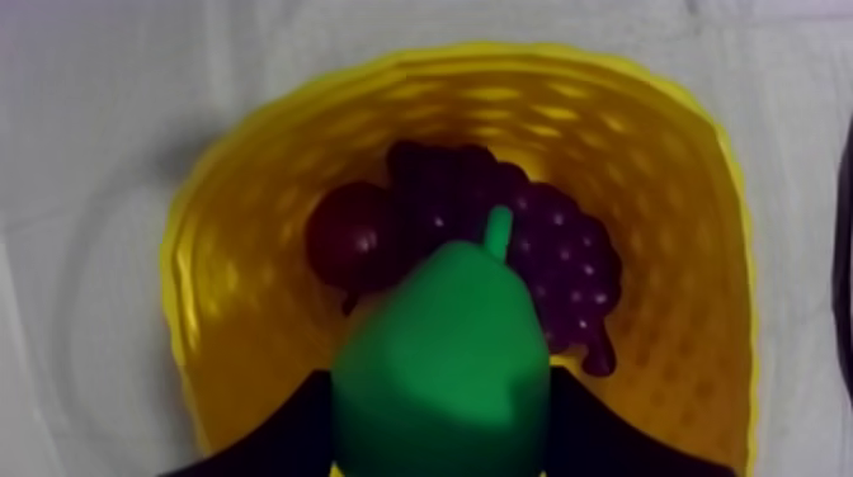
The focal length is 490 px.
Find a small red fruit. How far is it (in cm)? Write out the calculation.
Pixel: (347, 234)
Edges: (313, 271), (396, 213)
Size in pixels = √((396 − 313)² + (271 − 213)²) = 101 px
Real size ≈ 4.6 cm
Distance = focal length × real size ÷ size in pixels = 490 × 4.6 ÷ 101 = 22.3 cm
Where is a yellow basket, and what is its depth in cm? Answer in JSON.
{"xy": [192, 254], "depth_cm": 15.9}
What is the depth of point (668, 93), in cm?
13.7
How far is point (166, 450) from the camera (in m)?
0.285
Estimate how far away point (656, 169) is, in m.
0.161
